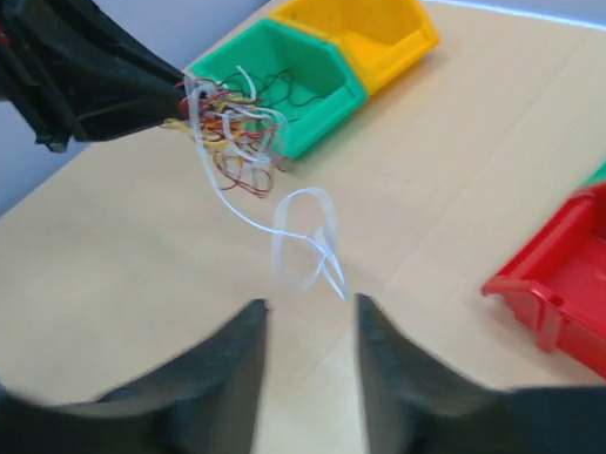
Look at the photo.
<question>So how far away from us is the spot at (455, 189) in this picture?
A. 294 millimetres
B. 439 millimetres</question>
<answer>B</answer>
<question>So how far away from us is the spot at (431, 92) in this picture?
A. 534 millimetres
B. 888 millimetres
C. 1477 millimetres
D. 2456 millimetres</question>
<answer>A</answer>
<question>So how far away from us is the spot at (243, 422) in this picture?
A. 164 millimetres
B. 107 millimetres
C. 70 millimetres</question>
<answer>B</answer>
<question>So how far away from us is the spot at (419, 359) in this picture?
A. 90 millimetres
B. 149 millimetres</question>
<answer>A</answer>
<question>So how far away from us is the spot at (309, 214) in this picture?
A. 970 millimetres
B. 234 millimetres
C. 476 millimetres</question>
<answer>C</answer>
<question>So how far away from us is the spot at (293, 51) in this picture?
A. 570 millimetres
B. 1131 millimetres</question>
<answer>A</answer>
